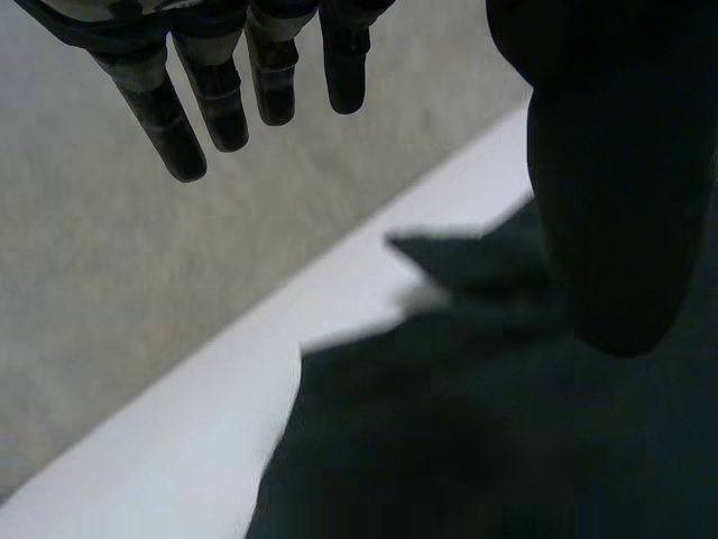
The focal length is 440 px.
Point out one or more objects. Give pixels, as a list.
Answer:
- dark cloth (471, 450)

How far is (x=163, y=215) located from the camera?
551mm

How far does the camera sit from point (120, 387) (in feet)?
1.831

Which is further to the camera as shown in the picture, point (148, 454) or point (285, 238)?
point (285, 238)

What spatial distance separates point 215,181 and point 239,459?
0.366m

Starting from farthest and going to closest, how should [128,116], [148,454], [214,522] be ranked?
[128,116]
[148,454]
[214,522]

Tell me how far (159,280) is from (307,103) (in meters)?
0.310

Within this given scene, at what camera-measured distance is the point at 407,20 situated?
66.0 centimetres

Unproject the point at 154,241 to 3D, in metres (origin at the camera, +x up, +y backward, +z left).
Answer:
(0.039, -0.551, 0.258)

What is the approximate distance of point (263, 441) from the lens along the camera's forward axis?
1.110 ft

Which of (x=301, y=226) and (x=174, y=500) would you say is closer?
(x=174, y=500)

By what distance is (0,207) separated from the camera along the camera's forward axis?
1.567ft

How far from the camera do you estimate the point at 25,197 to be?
48.6cm

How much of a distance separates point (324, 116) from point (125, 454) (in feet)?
1.590

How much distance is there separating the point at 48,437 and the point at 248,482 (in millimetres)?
378

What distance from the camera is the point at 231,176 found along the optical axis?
22.86 inches

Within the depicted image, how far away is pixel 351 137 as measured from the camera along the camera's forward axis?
648mm

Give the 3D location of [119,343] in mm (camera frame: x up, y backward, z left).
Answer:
(-88, -551, 303)
